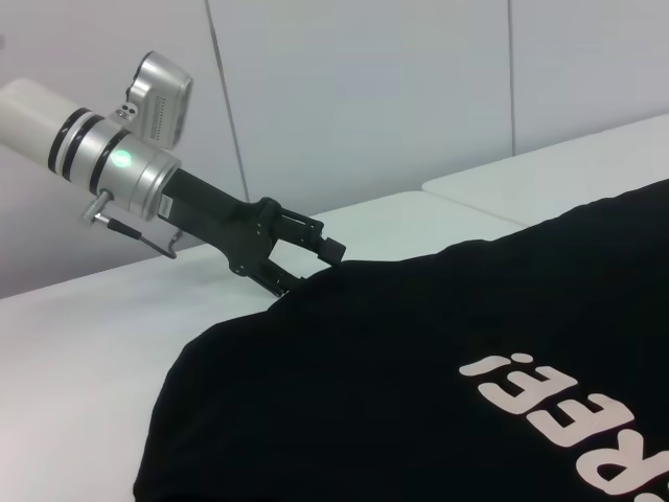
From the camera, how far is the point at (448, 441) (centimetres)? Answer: Roughly 34.8 cm from the viewpoint.
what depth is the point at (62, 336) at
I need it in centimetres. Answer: I'd say 55.9 cm.
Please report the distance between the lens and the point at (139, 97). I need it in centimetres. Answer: Estimated at 52.4 cm.
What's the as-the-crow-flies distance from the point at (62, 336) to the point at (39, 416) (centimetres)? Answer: ~12.7 cm
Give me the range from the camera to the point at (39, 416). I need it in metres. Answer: It's about 0.444 m away.
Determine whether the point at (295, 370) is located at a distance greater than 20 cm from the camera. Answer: Yes
